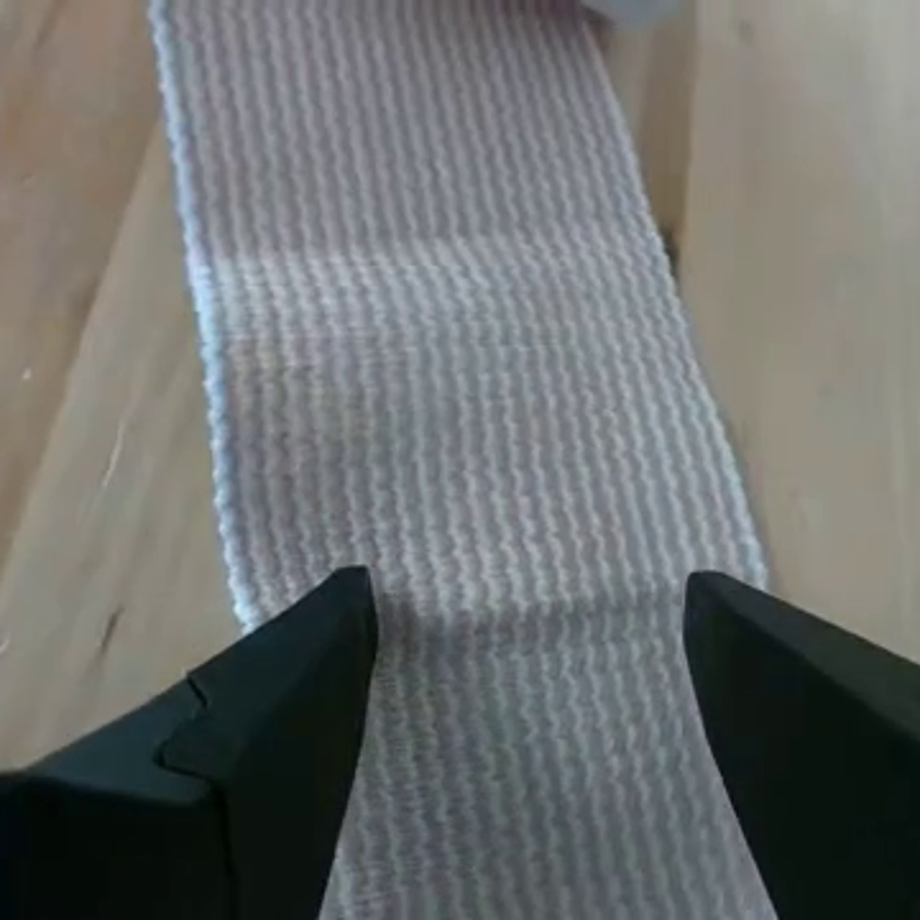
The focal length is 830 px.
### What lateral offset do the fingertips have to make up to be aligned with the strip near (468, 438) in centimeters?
0.7 centimeters to the left.

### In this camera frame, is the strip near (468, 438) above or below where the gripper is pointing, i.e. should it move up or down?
Up.

